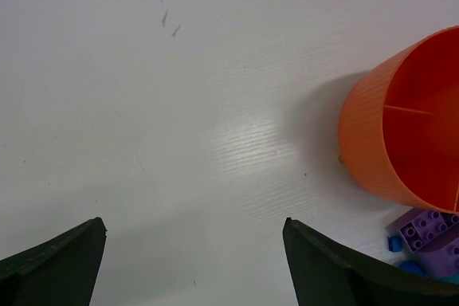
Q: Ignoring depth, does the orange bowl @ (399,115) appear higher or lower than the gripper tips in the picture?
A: higher
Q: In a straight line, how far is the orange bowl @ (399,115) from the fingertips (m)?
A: 0.211
